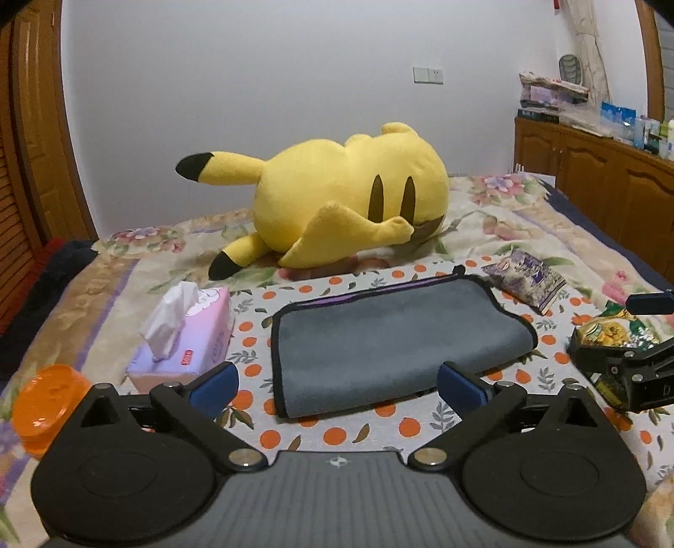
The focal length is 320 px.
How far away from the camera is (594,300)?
40.2cm

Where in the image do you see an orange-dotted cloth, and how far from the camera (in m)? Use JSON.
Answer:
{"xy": [337, 434], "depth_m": 0.268}

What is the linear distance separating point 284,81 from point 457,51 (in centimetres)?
94.8

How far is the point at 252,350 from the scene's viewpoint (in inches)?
14.64

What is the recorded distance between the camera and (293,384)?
0.292 meters

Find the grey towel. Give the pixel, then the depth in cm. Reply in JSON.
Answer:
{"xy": [387, 333], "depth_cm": 36.5}

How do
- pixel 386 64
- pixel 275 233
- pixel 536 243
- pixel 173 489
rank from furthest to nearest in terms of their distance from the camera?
pixel 386 64, pixel 536 243, pixel 275 233, pixel 173 489

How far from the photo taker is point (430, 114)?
143.0 centimetres

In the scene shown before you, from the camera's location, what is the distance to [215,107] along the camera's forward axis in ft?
4.089

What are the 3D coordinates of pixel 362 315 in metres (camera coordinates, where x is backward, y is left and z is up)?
(-0.401, -0.028, -0.031)

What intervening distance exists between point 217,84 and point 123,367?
141.4cm

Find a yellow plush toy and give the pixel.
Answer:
[349, 198]

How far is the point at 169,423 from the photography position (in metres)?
0.076

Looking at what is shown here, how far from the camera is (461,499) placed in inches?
1.79

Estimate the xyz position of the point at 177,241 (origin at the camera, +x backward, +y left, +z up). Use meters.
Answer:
(-0.722, 0.420, 0.130)

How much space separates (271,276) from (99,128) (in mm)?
1549

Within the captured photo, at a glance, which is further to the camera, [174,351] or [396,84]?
[396,84]

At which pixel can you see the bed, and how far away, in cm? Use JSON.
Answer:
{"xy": [497, 219], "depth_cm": 69.8}

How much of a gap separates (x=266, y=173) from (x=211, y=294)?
25.7 cm

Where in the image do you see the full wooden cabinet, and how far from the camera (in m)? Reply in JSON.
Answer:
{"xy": [589, 168], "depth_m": 1.034}

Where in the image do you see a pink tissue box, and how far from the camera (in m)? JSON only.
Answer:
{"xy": [185, 337], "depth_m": 0.305}

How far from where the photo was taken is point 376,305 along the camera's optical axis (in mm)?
416

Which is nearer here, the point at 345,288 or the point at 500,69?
the point at 345,288
